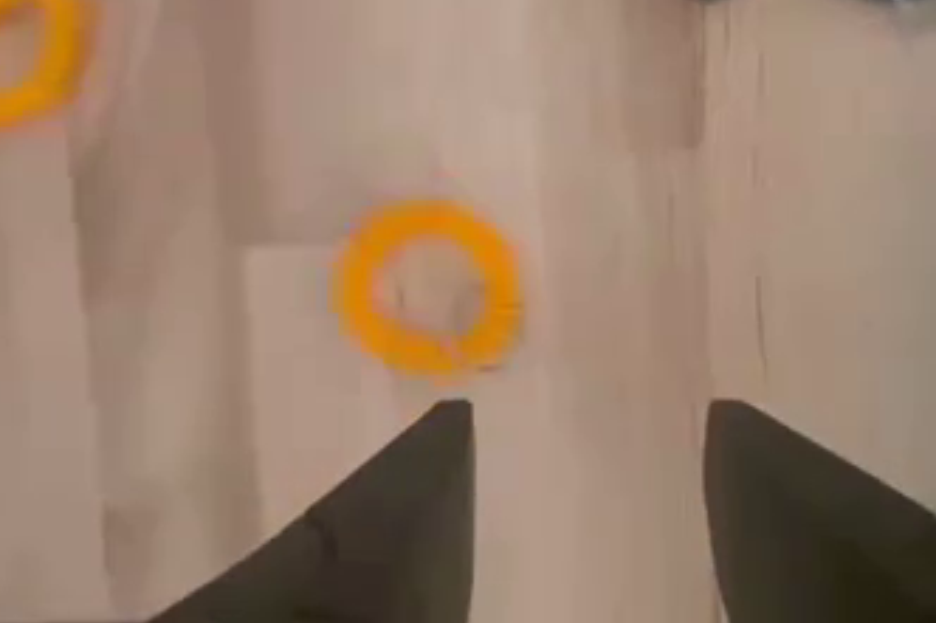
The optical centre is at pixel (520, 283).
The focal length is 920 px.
Operator: Camera-frame coordinates of the orange spring keychain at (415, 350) (x forward, y right, z down), in metres?
Robot: (0.264, -0.027, 0.019)
